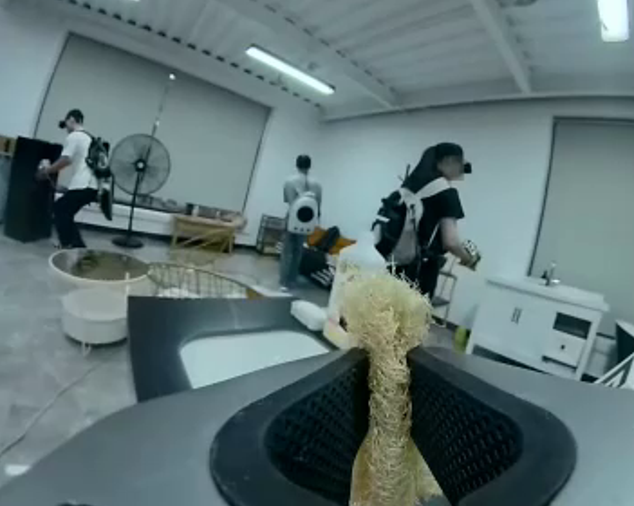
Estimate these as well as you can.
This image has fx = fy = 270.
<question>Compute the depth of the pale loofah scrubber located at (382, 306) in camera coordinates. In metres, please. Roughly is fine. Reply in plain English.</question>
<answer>About 0.1 m.</answer>
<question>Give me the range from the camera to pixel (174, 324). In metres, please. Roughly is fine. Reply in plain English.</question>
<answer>It's roughly 0.6 m from the lens.</answer>
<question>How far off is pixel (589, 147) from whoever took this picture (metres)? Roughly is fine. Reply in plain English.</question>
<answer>I'd estimate 1.8 m.</answer>
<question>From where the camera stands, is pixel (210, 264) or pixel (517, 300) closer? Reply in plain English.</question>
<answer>That would be pixel (517, 300).</answer>
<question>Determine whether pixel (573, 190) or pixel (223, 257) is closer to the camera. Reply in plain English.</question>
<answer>Should be pixel (573, 190).</answer>
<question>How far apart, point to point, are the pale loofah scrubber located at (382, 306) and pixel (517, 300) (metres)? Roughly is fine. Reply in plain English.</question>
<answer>It comes to 2.5 m.</answer>
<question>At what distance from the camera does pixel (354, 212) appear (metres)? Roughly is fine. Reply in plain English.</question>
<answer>Around 4.1 m.</answer>
